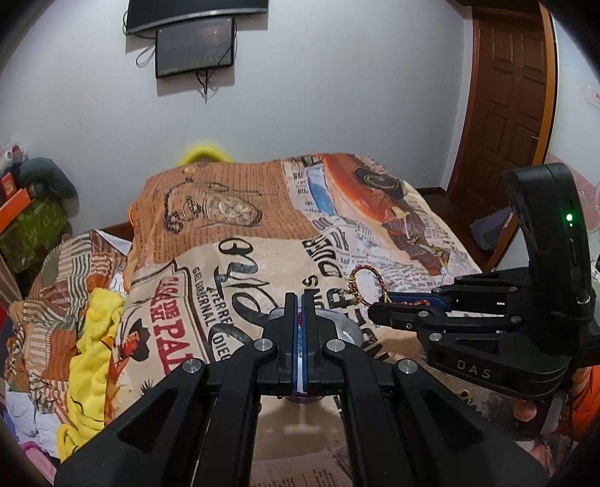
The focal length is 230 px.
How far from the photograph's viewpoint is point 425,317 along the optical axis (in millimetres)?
121

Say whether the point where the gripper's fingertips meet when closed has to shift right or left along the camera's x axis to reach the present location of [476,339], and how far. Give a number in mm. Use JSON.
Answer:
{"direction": "right", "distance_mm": 88}

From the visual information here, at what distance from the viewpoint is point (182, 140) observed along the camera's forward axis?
1.035 m

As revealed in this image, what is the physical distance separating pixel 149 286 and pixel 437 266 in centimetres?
49.5

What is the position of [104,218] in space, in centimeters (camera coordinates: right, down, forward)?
(-124.2, -14.6, 106.4)

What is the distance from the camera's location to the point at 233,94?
3.240 feet

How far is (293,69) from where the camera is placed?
99.6 cm

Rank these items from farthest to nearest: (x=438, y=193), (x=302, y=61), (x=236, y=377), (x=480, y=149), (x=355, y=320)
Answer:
(x=438, y=193) > (x=480, y=149) > (x=302, y=61) > (x=355, y=320) > (x=236, y=377)

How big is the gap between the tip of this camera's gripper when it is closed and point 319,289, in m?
0.159

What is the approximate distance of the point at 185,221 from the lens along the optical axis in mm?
405

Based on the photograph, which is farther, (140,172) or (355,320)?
(140,172)

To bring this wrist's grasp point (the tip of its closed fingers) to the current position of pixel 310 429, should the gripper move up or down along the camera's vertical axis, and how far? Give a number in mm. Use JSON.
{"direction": "down", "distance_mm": 134}

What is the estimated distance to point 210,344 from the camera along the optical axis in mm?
215

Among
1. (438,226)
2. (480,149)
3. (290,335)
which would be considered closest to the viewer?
(290,335)

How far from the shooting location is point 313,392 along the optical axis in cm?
6.6

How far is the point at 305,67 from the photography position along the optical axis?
3.301ft

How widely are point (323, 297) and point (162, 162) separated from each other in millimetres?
1222

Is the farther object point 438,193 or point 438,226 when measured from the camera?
point 438,193

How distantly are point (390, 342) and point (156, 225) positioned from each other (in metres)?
0.441

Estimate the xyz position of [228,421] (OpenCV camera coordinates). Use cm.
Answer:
(-1.9, 4.7, 4.4)

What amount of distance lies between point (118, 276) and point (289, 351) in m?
0.570

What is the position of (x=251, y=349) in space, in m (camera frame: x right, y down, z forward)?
(-0.018, 0.040, 0.077)

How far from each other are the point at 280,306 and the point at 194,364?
200mm

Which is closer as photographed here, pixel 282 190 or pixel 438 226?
pixel 438 226

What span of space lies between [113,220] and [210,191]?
1147 millimetres

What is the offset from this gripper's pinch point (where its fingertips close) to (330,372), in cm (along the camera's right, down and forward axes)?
(1.1, 1.0, -6.1)

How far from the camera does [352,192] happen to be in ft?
2.014
